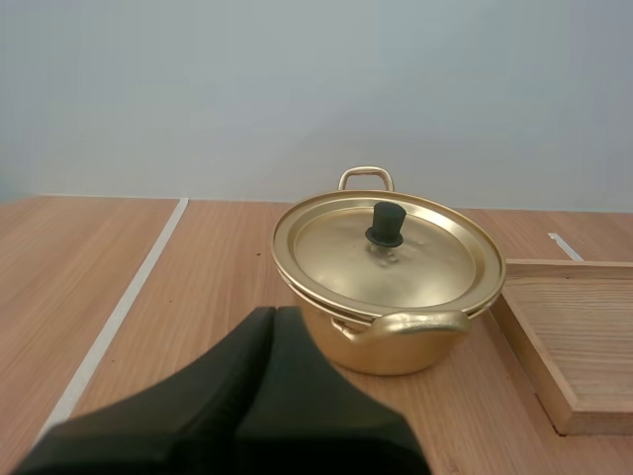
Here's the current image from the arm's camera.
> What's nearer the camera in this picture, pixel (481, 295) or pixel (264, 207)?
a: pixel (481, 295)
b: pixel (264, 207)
a
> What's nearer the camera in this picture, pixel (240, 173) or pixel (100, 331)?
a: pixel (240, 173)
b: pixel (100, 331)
b
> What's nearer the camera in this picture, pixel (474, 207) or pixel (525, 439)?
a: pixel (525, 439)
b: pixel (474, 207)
a
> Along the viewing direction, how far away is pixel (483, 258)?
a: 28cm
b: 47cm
a
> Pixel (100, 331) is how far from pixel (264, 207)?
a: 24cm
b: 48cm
a
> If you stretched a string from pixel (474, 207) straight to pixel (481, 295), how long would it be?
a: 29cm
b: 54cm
a
